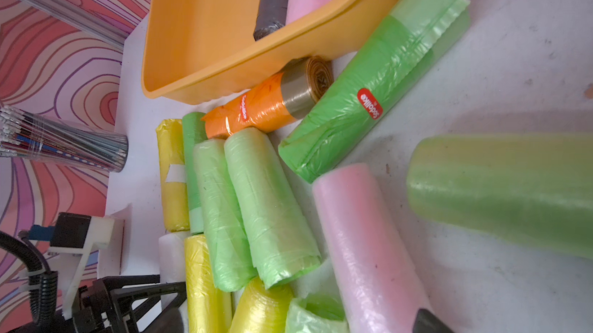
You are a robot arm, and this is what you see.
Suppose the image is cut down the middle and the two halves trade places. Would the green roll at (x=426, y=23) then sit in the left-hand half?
yes
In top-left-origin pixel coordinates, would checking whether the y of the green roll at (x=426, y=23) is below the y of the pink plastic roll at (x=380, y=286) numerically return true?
yes
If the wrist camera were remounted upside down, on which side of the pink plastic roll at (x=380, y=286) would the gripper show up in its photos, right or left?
right
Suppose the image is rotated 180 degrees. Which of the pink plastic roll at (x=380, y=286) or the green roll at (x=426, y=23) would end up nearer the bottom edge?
the green roll
